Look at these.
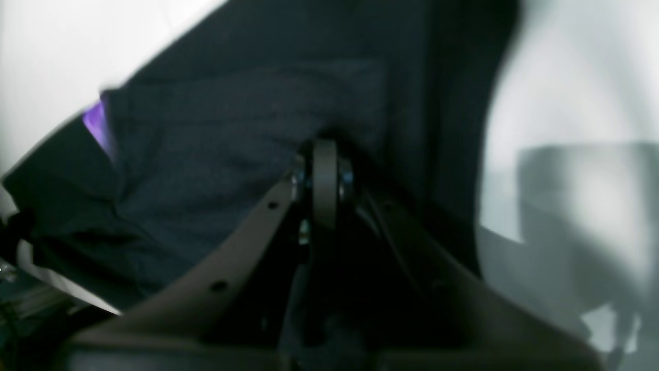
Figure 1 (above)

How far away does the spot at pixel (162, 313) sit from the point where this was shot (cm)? approximately 5.0 cm
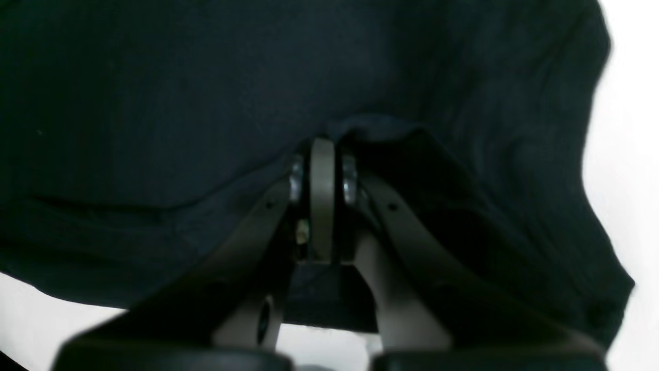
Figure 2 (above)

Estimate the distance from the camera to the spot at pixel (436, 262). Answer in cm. approximately 6.4 cm
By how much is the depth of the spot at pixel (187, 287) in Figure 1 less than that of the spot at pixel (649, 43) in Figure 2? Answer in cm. 8.8 cm
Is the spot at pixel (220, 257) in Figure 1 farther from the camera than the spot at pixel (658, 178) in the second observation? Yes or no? no
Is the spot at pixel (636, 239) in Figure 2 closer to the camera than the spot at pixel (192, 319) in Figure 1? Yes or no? no
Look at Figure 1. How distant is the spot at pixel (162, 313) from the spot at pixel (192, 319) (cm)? approximately 0.6 cm
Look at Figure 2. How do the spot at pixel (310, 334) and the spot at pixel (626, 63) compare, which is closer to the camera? the spot at pixel (626, 63)
